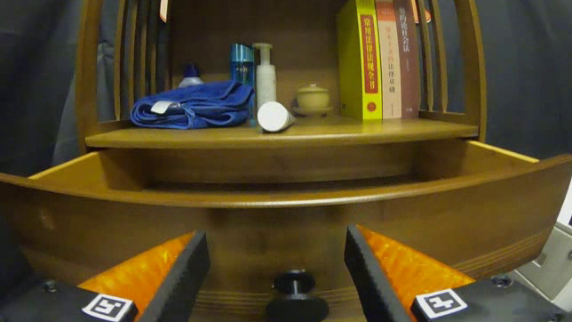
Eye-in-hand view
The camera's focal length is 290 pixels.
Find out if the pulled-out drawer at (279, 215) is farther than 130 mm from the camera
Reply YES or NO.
YES
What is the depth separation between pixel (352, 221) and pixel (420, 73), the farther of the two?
about 345 mm
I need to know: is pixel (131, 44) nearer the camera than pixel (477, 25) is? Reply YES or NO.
NO
